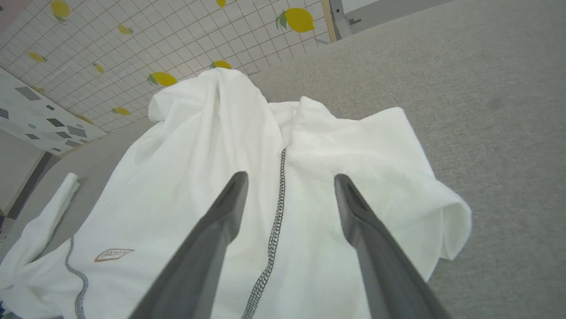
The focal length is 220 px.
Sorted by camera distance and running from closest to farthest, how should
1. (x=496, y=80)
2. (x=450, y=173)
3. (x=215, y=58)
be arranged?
(x=450, y=173) < (x=496, y=80) < (x=215, y=58)

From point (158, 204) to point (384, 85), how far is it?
28.6 cm

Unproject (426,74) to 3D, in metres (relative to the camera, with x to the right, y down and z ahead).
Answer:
(0.154, -0.090, 0.232)

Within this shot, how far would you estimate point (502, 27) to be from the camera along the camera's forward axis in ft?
0.770

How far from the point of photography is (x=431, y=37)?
261 millimetres

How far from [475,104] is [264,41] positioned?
732 mm

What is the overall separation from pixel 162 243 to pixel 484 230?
272mm

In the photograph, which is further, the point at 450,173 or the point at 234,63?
the point at 234,63

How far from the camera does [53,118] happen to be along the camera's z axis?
1071 millimetres

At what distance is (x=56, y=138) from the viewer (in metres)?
1.203

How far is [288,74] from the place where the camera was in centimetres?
32.0

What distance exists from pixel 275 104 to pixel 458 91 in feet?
0.631

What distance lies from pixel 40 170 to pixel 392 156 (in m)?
2.312

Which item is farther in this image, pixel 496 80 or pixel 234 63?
pixel 234 63

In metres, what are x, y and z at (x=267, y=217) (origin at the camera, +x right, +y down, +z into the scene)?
(-0.013, 0.050, 0.181)

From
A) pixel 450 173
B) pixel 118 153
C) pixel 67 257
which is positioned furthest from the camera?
pixel 118 153

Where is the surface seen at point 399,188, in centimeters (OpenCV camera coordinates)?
(7.5, 2.0, 14.0)

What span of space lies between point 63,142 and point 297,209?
66.94 inches

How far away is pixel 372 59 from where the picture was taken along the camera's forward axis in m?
0.274

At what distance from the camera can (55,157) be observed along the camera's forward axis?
5.122 ft

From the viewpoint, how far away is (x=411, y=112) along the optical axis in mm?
212

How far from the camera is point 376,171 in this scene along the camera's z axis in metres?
0.152

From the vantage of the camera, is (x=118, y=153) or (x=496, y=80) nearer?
(x=496, y=80)
